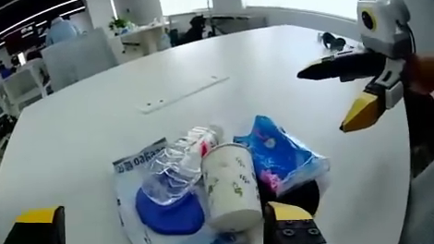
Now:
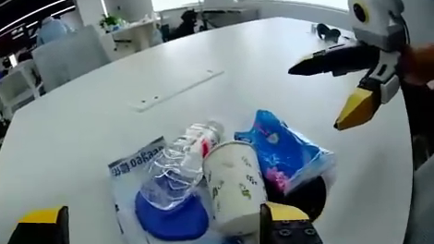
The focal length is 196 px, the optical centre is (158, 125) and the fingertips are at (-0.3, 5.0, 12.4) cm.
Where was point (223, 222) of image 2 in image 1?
[215, 218]
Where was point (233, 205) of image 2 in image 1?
[225, 202]
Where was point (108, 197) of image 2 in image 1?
[111, 192]
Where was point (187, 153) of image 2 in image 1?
[186, 153]
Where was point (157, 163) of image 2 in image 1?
[158, 161]
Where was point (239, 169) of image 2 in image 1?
[233, 169]
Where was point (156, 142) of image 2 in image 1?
[159, 143]
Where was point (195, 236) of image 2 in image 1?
[191, 231]
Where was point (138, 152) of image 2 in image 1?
[141, 152]
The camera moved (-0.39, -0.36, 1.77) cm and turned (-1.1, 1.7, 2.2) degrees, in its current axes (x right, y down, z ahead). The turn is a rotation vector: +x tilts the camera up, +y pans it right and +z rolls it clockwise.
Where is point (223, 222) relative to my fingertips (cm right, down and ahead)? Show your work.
Same point in image 1: (215, 218)
Lens distortion: too large to triangulate
Depth ≈ 14.9 cm
Right of the camera ≈ 5.7 cm
Down from the camera ≈ 8.4 cm
From the fingertips = (right, down, depth) - fingertips = (5.7, 8.4, 14.9) - (-0.3, 5.0, 12.4) = (6.0, 3.4, 2.5) cm
Is that point where the fingertips would close? no
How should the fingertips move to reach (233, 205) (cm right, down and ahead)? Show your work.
Same point in image 1: (225, 202)
Lens distortion: large, but it has little effect on this depth
With the camera's turn undone = (225, 202) rotated by (1.1, -1.7, -2.2) degrees = (221, 194)
Parallax in x = 221 - 233 = -12 px
Pixels from centre = 221 - 158 = 63 px
Depth = (focal length × move right - pixels from centre × move ahead) / parallax = (196 × (-0.39) - 63 × 1.77) / (-12) = (-76.44 - 111.51) / (-12) = -187.95 / (-12) = 15.7 cm
Right of the camera ≈ 6.8 cm
Down from the camera ≈ 7.3 cm
From the fingertips = (right, down, depth) - fingertips = (6.8, 7.3, 15.7) - (-0.3, 5.0, 12.4) = (7.1, 2.3, 3.3) cm
Is that point where the fingertips would close? no
